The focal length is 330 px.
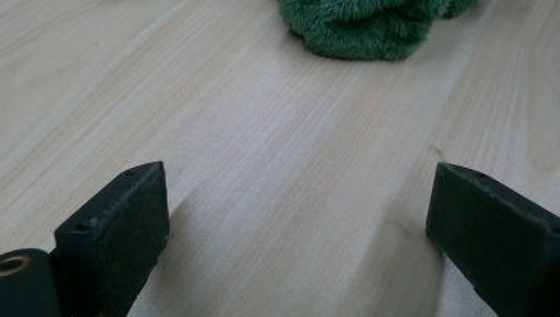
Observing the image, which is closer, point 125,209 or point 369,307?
point 125,209

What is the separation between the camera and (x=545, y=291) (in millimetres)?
60

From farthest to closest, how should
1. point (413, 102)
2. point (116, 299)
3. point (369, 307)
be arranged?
point (413, 102) > point (369, 307) > point (116, 299)

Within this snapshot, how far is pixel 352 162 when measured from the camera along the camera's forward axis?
0.379ft

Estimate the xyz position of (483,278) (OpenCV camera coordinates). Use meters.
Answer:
(0.045, 0.026, 0.073)

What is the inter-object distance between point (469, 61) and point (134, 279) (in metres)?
0.146

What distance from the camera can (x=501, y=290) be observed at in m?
0.069

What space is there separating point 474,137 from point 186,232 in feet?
0.348

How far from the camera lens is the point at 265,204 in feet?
0.351

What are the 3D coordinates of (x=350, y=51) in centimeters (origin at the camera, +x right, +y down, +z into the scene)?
(2.8, -4.3, 13.3)

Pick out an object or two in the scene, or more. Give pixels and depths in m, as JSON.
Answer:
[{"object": "fleece", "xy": [364, 14], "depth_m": 0.123}]

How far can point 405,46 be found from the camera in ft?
0.434

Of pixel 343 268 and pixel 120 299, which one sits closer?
pixel 120 299

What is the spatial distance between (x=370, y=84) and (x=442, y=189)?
61 mm

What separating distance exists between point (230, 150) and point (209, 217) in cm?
2.5

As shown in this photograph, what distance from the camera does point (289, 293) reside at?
95 millimetres

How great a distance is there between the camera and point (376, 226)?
0.105m

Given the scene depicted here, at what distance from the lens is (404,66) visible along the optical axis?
0.137 m
